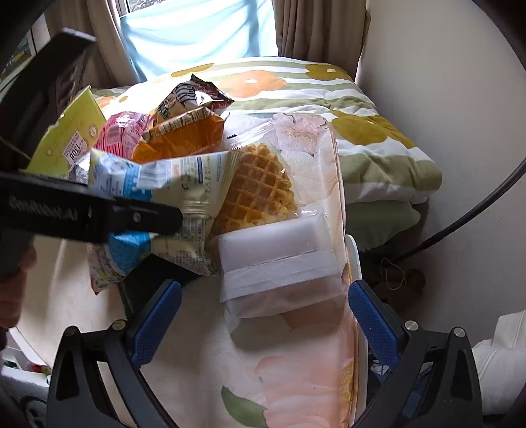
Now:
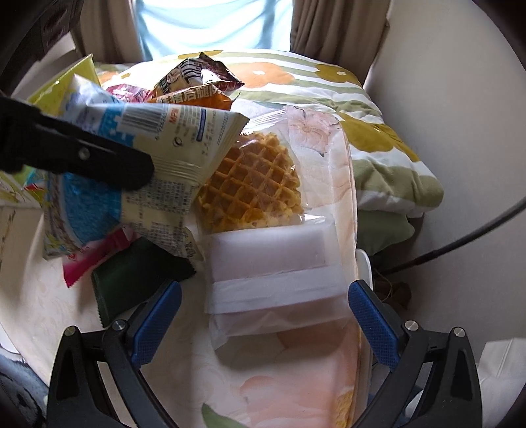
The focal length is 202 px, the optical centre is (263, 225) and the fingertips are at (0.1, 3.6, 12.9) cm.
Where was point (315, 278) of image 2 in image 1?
[307, 261]
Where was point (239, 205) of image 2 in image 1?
[240, 209]
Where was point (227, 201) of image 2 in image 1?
[230, 207]
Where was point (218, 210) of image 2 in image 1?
[223, 215]
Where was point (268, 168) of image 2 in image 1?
[262, 174]
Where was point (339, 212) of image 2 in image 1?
[330, 205]
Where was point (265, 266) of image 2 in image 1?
[265, 255]
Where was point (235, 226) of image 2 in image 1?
[239, 226]
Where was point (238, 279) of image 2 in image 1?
[243, 268]
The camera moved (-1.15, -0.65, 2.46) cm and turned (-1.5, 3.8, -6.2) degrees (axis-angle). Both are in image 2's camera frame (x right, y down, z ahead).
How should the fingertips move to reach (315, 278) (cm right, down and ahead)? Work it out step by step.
Match in image 1: (307, 261)
Lens distortion: small
With the camera's turn undone = (307, 261) rotated by (1.5, -3.8, 6.2) degrees = (289, 259)
Parallax in x = 289 - 315 = -26 px
Pixels from centre = 289 - 263 = 26 px
Depth = (focal length * move right - pixels from centre * move ahead) / parallax = (202 * (-1.15) - 26 * 2.46) / (-26) = (-232.3 - 63.96) / (-26) = -296.26 / (-26) = 11.4 cm
Right of the camera: about 3.1 cm
Down from the camera: about 3.1 cm
From the fingertips = (right, down, depth) - fingertips = (3.1, 3.1, 11.4) - (0.1, 3.6, 12.9) = (3.0, -0.5, -1.5) cm
Is that point where the fingertips would close? maybe
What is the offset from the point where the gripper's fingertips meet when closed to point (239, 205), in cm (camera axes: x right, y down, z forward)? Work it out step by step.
Match in image 1: (240, 209)
Lens distortion: small
With the camera's turn undone = (240, 209) rotated by (1.5, -3.8, 6.2) degrees = (228, 200)
Parallax in x = 228 - 239 = -11 px
Pixels from centre = 228 - 263 = -35 px
Depth = (focal length * move right - pixels from centre * move ahead) / parallax = (202 * (-1.15) - (-35) * 2.46) / (-11) = (-232.3 - (-86.1)) / (-11) = -146.2 / (-11) = 13.3 cm
Right of the camera = (x - centre x) * depth / focal length = (239 - 263) * 13.3 / 202 = -1.6 cm
Down from the camera = (y - centre y) * depth / focal length = (205 - 225) * 13.3 / 202 = -1.3 cm
From the fingertips = (right, down, depth) - fingertips = (-1.6, -1.3, 13.3) - (0.1, 3.6, 12.9) = (-1.7, -4.9, 0.4) cm
Is that point where the fingertips would close? no
